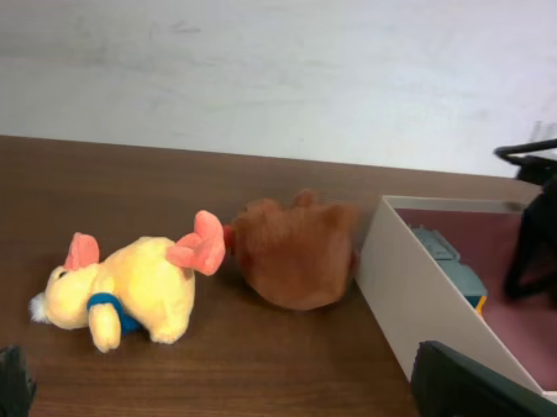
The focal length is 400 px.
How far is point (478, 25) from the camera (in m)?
0.542
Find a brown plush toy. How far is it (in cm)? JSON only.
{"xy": [289, 244], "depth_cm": 32.8}
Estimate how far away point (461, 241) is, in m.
0.379
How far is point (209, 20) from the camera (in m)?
0.538
